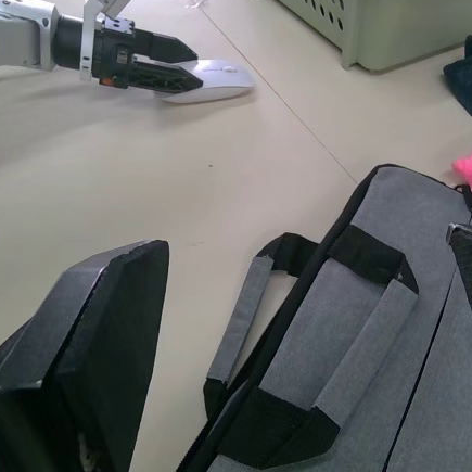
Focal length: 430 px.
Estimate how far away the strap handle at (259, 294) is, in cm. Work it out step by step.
Actual size ≈ 13.6 cm
Edges: (203, 389), (296, 234)
Apparent size = √((296 - 203)² + (389 - 234)²) = 181 px
Distance from the camera = focal length · actual size / apparent size = 430 · 13.6 / 181 = 32.3 cm
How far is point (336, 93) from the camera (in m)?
0.50
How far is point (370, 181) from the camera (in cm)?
36.3
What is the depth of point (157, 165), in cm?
39.9
